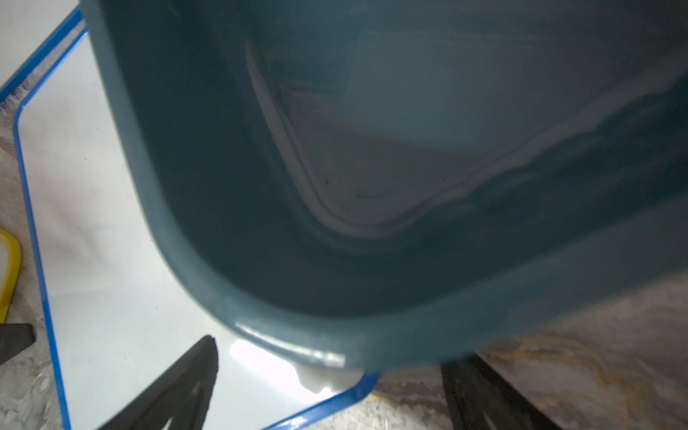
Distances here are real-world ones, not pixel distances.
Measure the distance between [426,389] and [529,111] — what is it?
0.380ft

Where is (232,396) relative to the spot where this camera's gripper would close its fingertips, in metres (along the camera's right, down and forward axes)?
(-0.052, 0.040, 0.031)

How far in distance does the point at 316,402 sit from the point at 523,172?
0.429 ft

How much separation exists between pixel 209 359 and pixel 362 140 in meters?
0.11

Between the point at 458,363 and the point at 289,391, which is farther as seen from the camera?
the point at 289,391

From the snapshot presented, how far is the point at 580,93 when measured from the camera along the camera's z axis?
9.5 centimetres

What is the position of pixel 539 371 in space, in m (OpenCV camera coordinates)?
(0.078, 0.055, 0.090)

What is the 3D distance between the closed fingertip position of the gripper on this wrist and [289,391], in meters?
0.04

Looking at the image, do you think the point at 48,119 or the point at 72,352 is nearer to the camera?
the point at 72,352

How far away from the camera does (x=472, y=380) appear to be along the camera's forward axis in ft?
0.25

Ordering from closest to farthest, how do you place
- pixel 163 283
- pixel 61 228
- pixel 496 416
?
pixel 496 416 → pixel 163 283 → pixel 61 228

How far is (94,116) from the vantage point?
18.4 centimetres

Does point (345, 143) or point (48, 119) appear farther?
point (48, 119)

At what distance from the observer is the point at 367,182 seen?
0.12 m

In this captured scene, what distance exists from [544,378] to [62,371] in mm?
282

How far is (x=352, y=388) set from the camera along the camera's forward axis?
0.357ft

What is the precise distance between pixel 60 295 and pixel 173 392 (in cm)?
18.7

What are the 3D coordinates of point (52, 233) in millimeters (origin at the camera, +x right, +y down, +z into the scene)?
(-214, 15, 186)

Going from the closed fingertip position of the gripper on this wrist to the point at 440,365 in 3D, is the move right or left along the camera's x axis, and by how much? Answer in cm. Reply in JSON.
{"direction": "right", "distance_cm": 4.5}

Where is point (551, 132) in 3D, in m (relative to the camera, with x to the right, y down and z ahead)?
(0.089, -0.030, 0.096)

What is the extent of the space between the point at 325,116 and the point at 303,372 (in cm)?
12.0

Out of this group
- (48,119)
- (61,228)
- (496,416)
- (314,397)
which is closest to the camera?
(496,416)

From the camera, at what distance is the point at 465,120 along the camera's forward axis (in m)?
0.11

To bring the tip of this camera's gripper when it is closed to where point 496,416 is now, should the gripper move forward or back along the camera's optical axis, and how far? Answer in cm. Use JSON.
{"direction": "back", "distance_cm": 3.0}

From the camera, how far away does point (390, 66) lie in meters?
0.12

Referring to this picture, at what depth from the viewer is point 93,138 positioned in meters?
0.18

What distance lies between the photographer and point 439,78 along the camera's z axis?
11.1 cm
